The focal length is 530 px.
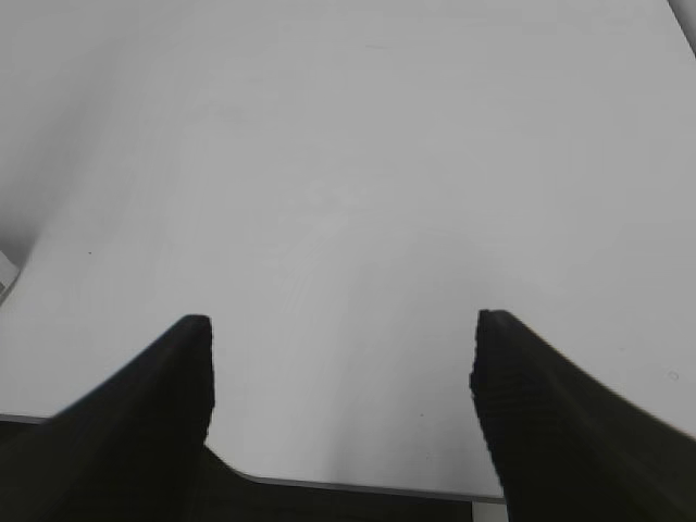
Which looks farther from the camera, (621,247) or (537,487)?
(621,247)

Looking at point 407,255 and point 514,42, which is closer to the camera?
point 407,255

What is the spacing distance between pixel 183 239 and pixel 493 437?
1.187 ft

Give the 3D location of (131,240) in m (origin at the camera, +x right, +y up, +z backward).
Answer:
(-0.177, 0.000, -0.432)

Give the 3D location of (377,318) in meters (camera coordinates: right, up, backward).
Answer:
(0.020, -0.056, -0.384)

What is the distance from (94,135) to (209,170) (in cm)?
12.4

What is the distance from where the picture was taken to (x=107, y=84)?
54.5cm

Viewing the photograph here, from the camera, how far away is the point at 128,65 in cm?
56.2

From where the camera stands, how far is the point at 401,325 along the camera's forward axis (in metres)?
0.381

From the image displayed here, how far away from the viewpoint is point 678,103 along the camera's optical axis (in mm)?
504

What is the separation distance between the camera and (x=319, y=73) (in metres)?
0.546

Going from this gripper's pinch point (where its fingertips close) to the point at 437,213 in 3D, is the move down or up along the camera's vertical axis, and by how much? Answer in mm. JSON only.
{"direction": "up", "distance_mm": 48}

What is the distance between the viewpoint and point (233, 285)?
1.326 ft

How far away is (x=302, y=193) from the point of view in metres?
0.455

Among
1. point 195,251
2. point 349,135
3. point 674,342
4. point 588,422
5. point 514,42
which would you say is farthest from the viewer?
point 514,42

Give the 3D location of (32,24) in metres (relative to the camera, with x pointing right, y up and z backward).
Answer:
(-0.362, 0.246, -0.611)

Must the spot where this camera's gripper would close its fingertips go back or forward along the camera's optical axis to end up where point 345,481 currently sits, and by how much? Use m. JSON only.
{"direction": "forward", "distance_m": 0.202}

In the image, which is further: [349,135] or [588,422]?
[349,135]

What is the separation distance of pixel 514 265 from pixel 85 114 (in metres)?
0.422

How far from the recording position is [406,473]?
0.324 m

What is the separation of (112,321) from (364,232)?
199 millimetres

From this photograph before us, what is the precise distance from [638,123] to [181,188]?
1.361 ft

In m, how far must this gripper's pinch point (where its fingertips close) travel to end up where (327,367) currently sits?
0.251

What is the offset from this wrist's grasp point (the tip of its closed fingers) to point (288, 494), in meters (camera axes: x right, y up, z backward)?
(-0.036, -0.126, -0.200)

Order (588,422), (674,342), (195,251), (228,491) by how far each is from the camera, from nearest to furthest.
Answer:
1. (588,422)
2. (228,491)
3. (674,342)
4. (195,251)

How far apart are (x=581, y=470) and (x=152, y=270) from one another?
38.9 cm

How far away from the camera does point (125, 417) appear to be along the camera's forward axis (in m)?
0.079
